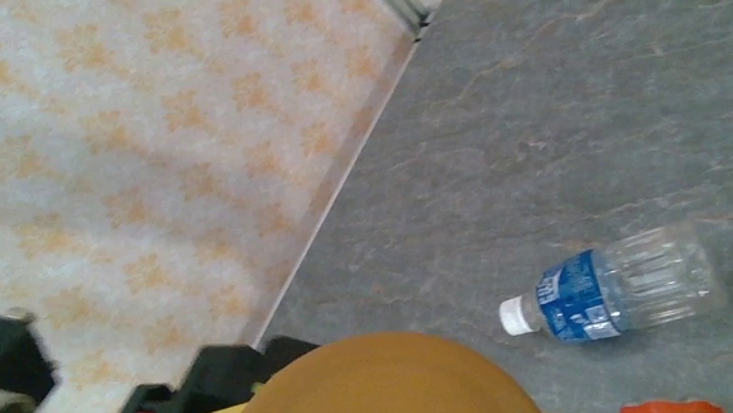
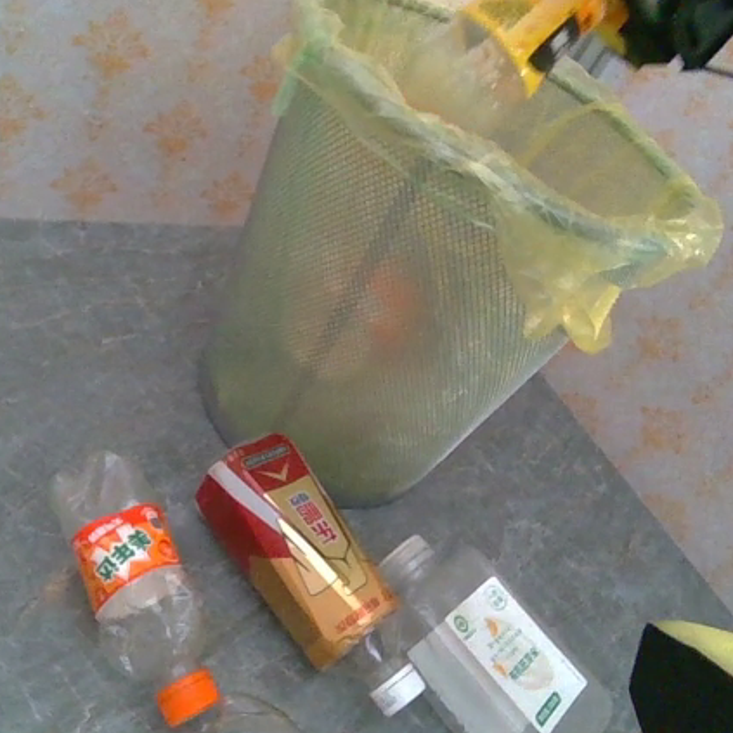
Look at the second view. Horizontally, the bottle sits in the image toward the left.
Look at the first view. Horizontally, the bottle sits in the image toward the right.
